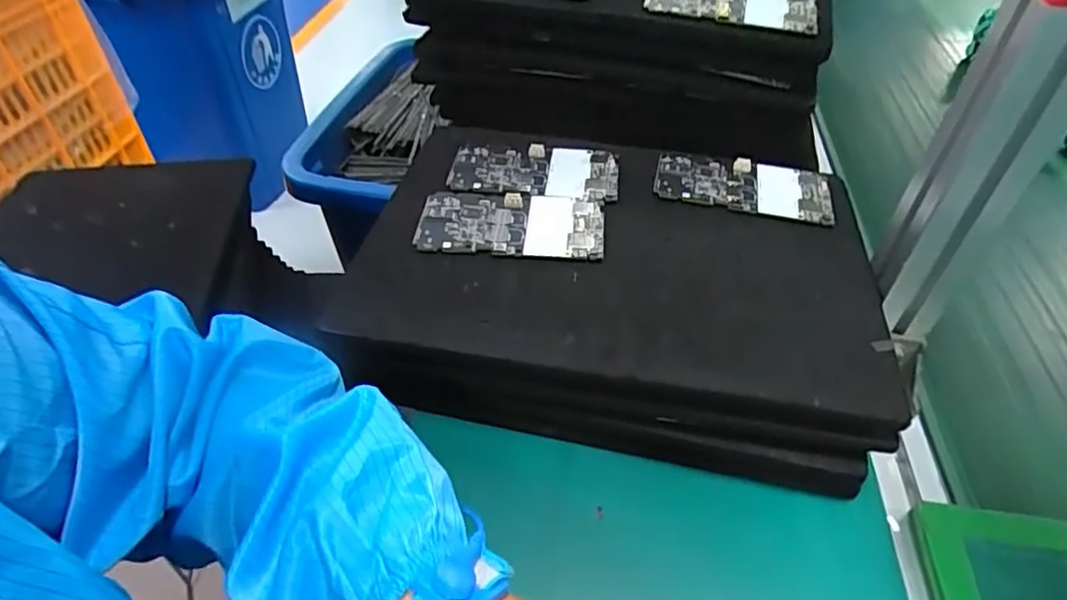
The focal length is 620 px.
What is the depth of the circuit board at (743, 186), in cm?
47.8
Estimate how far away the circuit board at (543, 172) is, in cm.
48.6
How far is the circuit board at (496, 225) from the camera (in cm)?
44.3
